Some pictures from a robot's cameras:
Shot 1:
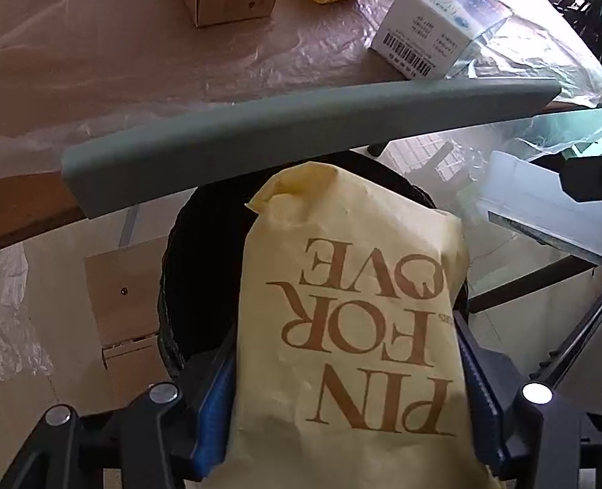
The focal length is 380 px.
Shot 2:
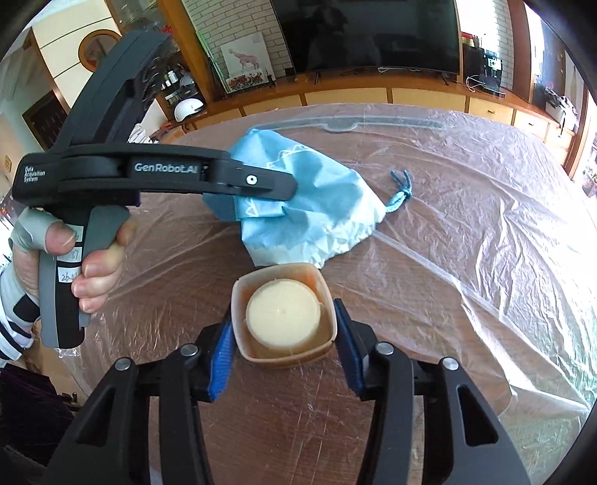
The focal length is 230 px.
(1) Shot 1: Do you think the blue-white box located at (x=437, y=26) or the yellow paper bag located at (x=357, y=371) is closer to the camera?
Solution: yellow paper bag
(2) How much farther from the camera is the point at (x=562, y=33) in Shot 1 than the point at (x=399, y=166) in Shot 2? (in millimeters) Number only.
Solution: 107
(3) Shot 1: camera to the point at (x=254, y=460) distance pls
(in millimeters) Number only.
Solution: 77
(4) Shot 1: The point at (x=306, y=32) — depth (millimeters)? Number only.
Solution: 180
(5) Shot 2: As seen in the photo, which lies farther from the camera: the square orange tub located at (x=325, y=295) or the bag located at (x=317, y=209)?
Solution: bag
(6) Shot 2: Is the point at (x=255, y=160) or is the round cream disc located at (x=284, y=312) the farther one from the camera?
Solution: point at (x=255, y=160)
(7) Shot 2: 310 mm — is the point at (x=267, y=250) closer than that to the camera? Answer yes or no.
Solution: Yes.
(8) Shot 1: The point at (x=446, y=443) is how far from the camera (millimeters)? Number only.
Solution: 76
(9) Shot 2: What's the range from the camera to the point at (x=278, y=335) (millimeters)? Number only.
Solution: 95
